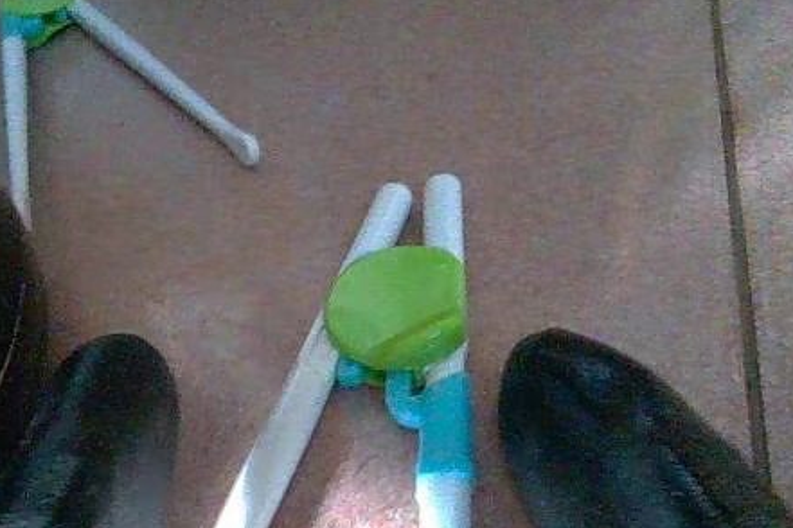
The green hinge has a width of 0.021 metres.
